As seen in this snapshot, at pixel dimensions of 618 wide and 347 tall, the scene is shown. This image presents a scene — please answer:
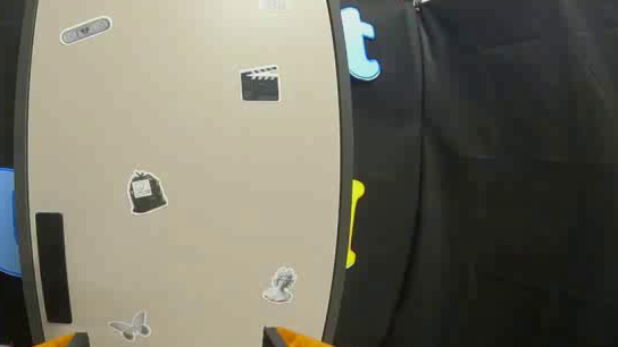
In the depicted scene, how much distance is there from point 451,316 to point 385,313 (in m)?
0.265

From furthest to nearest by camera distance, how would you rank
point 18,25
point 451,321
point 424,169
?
point 424,169 > point 451,321 > point 18,25

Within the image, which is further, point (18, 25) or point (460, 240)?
point (460, 240)

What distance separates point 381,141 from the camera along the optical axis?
1.168 metres

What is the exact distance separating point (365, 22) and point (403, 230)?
0.778 metres

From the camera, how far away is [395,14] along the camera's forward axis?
1.194m

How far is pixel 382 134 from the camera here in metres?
1.169

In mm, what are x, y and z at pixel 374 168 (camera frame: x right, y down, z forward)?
(208, -18, 1161)

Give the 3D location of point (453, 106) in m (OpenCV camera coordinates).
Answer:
(0.485, -0.239, 1.133)

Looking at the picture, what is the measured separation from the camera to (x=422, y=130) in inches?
48.91

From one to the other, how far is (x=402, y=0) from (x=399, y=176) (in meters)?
0.719

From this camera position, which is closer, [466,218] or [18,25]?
[18,25]

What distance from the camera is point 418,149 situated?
123.6 cm

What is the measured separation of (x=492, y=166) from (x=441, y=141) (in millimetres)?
220

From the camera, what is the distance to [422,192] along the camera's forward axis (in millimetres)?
1223

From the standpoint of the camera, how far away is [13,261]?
0.628 metres

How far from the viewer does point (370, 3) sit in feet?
3.751
